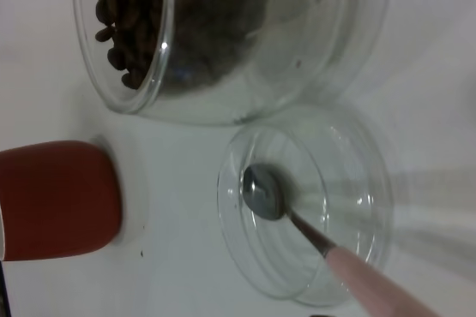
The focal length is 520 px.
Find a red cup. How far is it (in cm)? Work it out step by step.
Pixel: (51, 201)
Endpoints: (43, 143), (60, 256)
Size in the image = √((60 − 43)² + (256 − 143)²) = 114 px
Physical size ≈ 8.8 cm
Depth = focal length × physical size / size in the image = 520 × 8.8 / 114 = 40.1 cm
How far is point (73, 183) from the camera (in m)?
0.391
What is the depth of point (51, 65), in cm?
50.4
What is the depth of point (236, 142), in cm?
26.2
